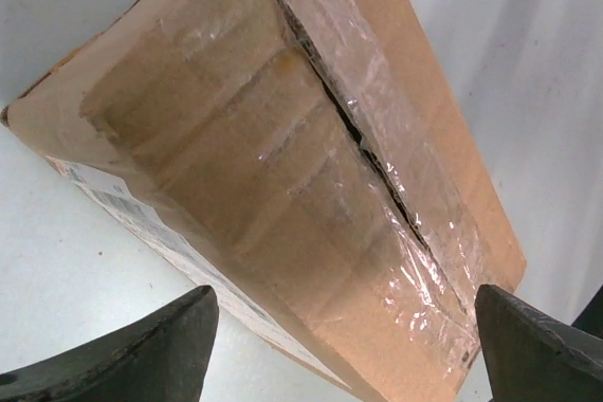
(1) How far off is the box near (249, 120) from the hand's fingertips? Round it.
Solution: 0.06m.
